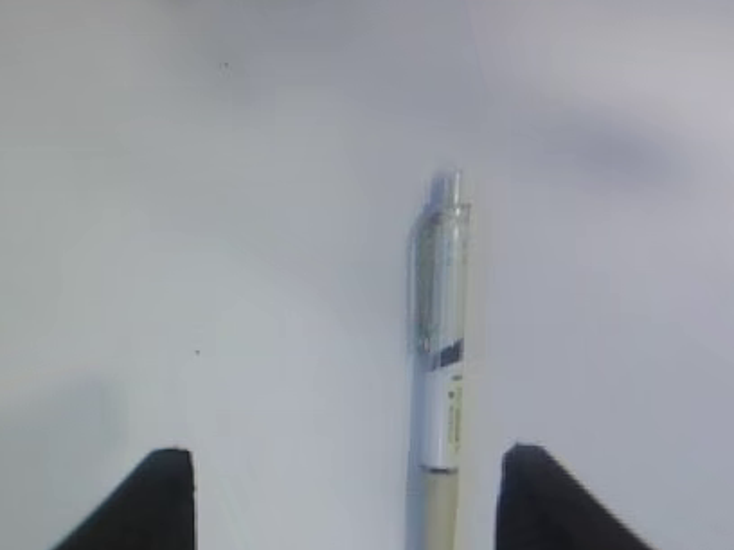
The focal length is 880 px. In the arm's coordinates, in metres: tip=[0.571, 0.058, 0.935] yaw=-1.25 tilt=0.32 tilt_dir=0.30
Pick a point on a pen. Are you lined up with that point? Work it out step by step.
Pen: at (439, 396)
Going straight down, the gripper lands at: (337, 351)
Error right in the image ~ 0.032 m
Error up in the image ~ -0.013 m
Image right, in the arm's axes = (cos(yaw), sin(yaw)) = (cos(-1.25), sin(-1.25)) = (0.315, -0.949)
Image up, in the arm's axes = (-sin(yaw), cos(yaw)) = (0.949, 0.315)
Move = error right * image right + error up * image up = 0.032 * (0.315, -0.949) + (-0.013) * (0.949, 0.315) = (-0.002, -0.034) m
New position = tip + move = (0.571, 0.058) + (-0.002, -0.034) = (0.569, 0.024) m
Length of the move = sqrt((-0.002)**2 + (-0.034)**2) = 0.034 m
Lined up (within 0.02 m)? 0.034 >= 0.02, so no
